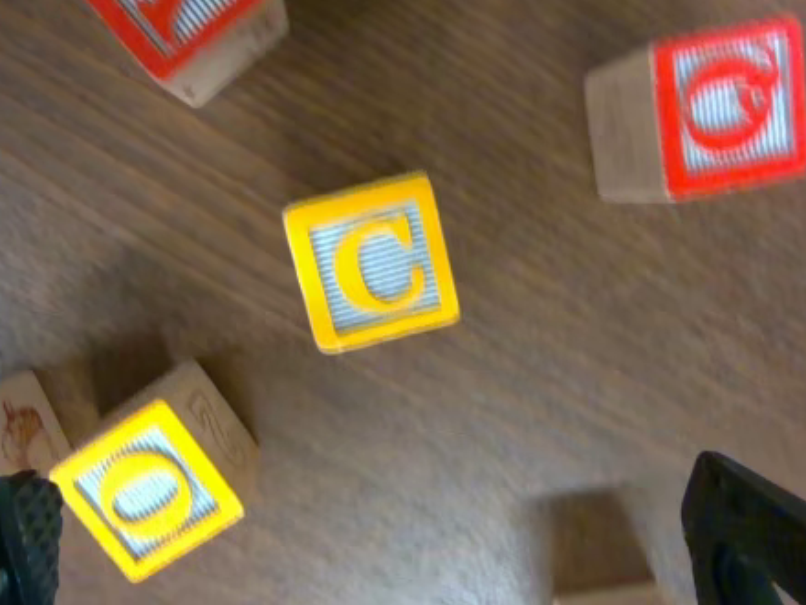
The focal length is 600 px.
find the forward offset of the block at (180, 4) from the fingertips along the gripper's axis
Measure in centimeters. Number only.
5.0
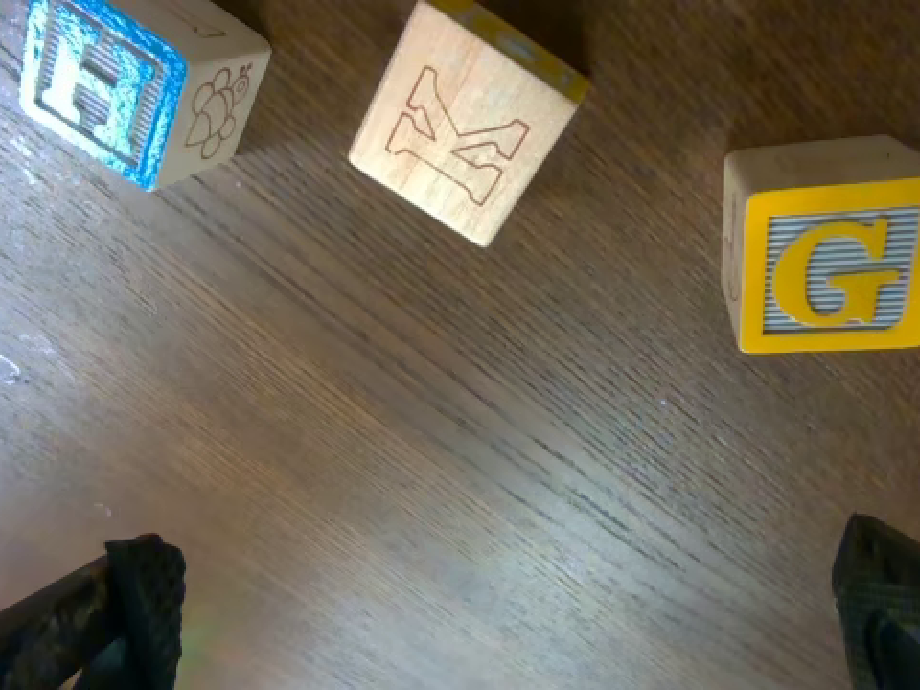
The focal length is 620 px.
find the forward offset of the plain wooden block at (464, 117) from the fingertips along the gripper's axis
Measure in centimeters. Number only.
4.1
